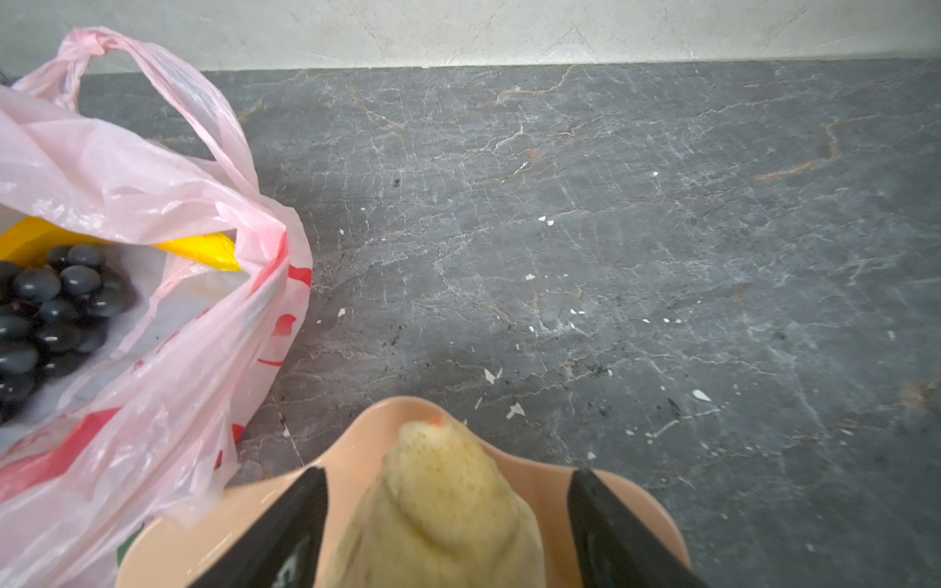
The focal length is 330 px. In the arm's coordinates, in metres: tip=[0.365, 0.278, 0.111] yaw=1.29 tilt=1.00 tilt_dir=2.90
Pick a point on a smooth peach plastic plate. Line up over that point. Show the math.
Smooth peach plastic plate: pixel (357, 447)
Where the gripper would land: (446, 482)
Offset right in the picture ≈ -0.041 m
Offset up in the picture ≈ 0.015 m
Picture right, in the arm's axes = (cos(yaw), sin(yaw)) = (cos(1.29), sin(1.29)) = (0.277, 0.961)
Picture up, in the arm's axes = (-sin(yaw), cos(yaw)) = (-0.961, 0.277)
Move = offset right · picture right + offset up · picture up = -0.041 · (0.277, 0.961) + 0.015 · (-0.961, 0.277) = (-0.026, -0.035) m
Goal = tip + move = (0.365, 0.278) + (-0.026, -0.035) = (0.339, 0.243) m
Distance to move = √((-0.026)² + (-0.035)²) = 0.044 m
Lined up before moving (within 0.02 m)? 0.044 ≥ 0.02, so no
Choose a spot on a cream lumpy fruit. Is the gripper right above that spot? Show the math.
Cream lumpy fruit: pixel (442, 499)
Where the gripper would land: (446, 482)
Offset right in the picture ≈ 0.000 m
Offset up in the picture ≈ -0.003 m
Picture right, in the arm's axes = (cos(yaw), sin(yaw)) = (cos(1.29), sin(1.29)) = (0.277, 0.961)
Picture up, in the arm's axes = (-sin(yaw), cos(yaw)) = (-0.961, 0.277)
Move = offset right · picture right + offset up · picture up = 0.000 · (0.277, 0.961) + (-0.003) · (-0.961, 0.277) = (0.003, -0.001) m
Goal = tip + move = (0.365, 0.278) + (0.003, -0.001) = (0.368, 0.277) m
Distance to move = √(0.003² + (-0.001)²) = 0.003 m
Lined up (within 0.02 m)? 0.003 < 0.02, so yes
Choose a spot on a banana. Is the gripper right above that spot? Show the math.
Banana: pixel (204, 249)
Where the gripper would land: (446, 482)
Offset right in the picture ≈ -0.152 m
Offset up in the picture ≈ 0.124 m
Picture right, in the arm's axes = (cos(yaw), sin(yaw)) = (cos(1.29), sin(1.29)) = (0.277, 0.961)
Picture up, in the arm's axes = (-sin(yaw), cos(yaw)) = (-0.961, 0.277)
Move = offset right · picture right + offset up · picture up = -0.152 · (0.277, 0.961) + 0.124 · (-0.961, 0.277) = (-0.161, -0.112) m
Goal = tip + move = (0.365, 0.278) + (-0.161, -0.112) = (0.204, 0.166) m
Distance to move = √((-0.161)² + (-0.112)²) = 0.196 m
Lined up (within 0.02 m)? 0.196 ≥ 0.02, so no
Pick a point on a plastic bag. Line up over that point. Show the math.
Plastic bag: pixel (152, 213)
Where the gripper would land: (446, 482)
Offset right in the picture ≈ -0.145 m
Offset up in the picture ≈ 0.111 m
Picture right, in the arm's axes = (cos(yaw), sin(yaw)) = (cos(1.29), sin(1.29)) = (0.277, 0.961)
Picture up, in the arm's axes = (-sin(yaw), cos(yaw)) = (-0.961, 0.277)
Move = offset right · picture right + offset up · picture up = -0.145 · (0.277, 0.961) + 0.111 · (-0.961, 0.277) = (-0.147, -0.109) m
Goal = tip + move = (0.365, 0.278) + (-0.147, -0.109) = (0.218, 0.169) m
Distance to move = √((-0.147)² + (-0.109)²) = 0.183 m
Lined up before moving (within 0.02 m)? 0.183 ≥ 0.02, so no
